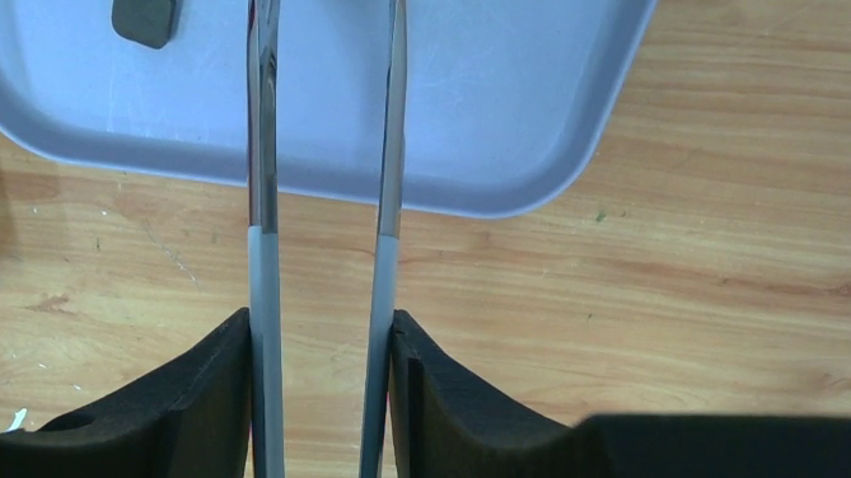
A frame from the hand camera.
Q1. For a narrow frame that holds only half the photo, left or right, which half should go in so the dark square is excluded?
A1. Right.

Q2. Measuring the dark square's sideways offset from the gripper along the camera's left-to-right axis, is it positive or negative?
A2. Negative.

